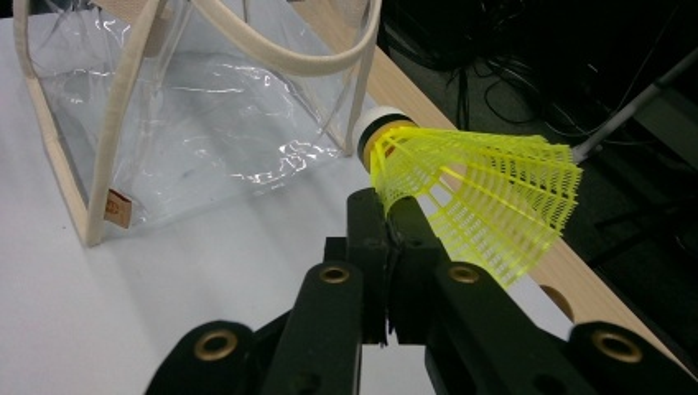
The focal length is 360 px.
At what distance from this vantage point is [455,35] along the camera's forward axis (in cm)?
151.7

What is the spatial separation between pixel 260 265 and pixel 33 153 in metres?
0.219

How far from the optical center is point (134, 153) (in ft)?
1.064

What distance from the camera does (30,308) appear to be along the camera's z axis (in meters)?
0.243

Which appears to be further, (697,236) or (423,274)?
(697,236)

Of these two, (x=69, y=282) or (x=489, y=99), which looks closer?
(x=69, y=282)

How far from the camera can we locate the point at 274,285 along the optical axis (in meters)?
0.287

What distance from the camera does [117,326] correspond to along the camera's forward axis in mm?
248

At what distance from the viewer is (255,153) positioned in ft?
1.163

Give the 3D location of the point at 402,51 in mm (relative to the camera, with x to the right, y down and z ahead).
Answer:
(238, -638, 1569)

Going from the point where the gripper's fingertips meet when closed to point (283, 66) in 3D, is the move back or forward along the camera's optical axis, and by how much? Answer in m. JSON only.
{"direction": "forward", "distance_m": 0.033}

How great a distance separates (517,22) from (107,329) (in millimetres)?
1894

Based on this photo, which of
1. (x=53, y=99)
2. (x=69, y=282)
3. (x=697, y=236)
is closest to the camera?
(x=69, y=282)

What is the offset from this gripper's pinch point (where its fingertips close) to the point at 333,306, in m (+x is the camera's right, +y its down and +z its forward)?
(-0.011, 0.013, -0.050)

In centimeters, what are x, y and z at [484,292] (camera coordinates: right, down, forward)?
(2.5, 1.8, 6.6)

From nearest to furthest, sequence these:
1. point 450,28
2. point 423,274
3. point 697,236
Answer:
point 423,274
point 697,236
point 450,28

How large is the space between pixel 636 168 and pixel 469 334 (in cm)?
186.1

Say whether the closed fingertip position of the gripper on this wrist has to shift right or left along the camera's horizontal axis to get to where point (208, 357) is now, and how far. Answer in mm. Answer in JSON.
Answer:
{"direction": "left", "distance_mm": 30}

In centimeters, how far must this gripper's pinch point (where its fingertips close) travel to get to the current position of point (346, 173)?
25.5

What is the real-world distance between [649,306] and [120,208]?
4.826ft

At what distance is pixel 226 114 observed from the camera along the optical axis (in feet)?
1.227

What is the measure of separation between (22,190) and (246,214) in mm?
176

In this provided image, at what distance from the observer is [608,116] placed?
156.1 cm

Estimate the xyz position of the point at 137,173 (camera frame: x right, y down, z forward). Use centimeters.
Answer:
(-18.6, -2.1, 31.5)

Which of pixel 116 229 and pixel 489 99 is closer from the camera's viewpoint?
pixel 116 229

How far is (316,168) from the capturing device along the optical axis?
360 mm

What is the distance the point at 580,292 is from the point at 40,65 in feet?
1.905
